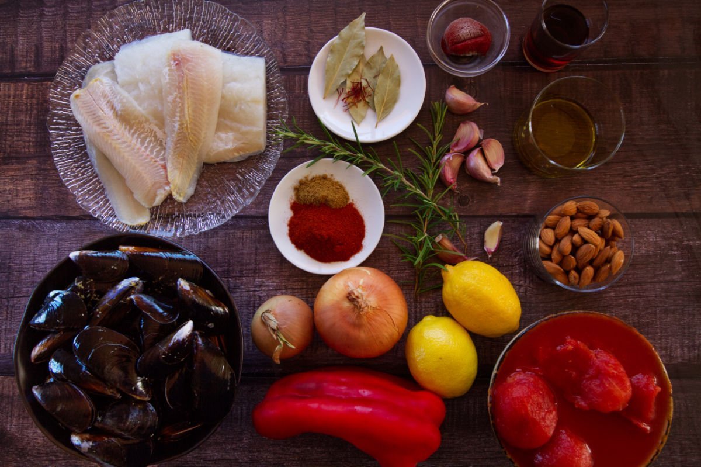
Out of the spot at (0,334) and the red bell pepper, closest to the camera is the red bell pepper.
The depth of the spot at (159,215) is 565 millimeters.
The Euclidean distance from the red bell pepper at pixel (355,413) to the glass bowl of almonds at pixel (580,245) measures 249 millimeters.
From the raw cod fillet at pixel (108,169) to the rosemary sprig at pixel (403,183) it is 267 millimeters.
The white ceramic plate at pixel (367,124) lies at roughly 580 millimeters from the camera.
